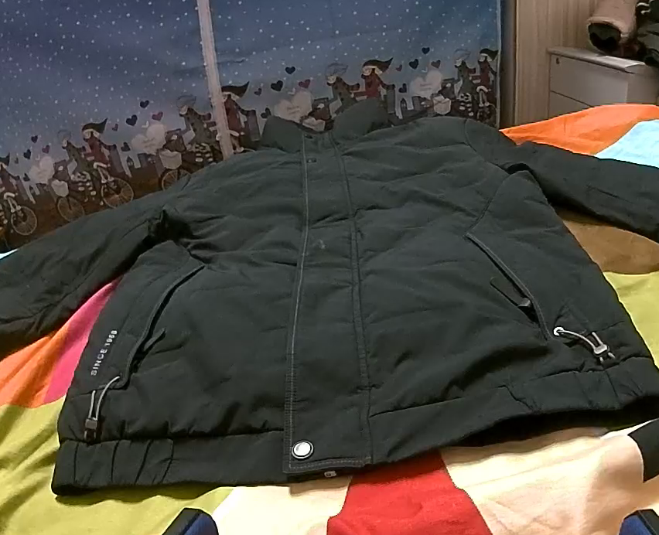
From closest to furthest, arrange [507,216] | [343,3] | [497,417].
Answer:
[497,417], [507,216], [343,3]

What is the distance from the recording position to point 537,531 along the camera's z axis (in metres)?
0.20

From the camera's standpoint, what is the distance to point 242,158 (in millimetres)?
744

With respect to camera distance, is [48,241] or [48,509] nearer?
[48,509]

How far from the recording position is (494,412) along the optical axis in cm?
27.3

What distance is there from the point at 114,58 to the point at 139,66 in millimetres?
76

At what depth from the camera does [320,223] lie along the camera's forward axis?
1.779 feet

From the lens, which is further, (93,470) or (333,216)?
(333,216)

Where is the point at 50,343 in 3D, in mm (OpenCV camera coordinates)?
(-331, 67, 486)

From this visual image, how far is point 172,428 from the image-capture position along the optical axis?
0.33 m

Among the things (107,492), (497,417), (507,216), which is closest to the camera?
(497,417)

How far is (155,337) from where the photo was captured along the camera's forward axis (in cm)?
40.5

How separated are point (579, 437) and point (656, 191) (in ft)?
1.43

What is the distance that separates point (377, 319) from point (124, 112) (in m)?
1.04

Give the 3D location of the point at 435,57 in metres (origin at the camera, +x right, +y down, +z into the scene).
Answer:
(0.259, -0.590, 1.200)

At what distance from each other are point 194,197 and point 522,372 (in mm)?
492

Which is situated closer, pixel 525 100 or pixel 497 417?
pixel 497 417

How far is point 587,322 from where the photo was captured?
32.0 centimetres

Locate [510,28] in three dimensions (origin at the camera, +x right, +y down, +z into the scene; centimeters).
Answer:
(48.1, -73.7, 121.7)

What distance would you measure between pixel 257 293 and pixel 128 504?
0.21 metres

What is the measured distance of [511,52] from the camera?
125.9cm

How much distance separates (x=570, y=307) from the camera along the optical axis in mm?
340

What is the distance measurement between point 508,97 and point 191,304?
4.113 ft
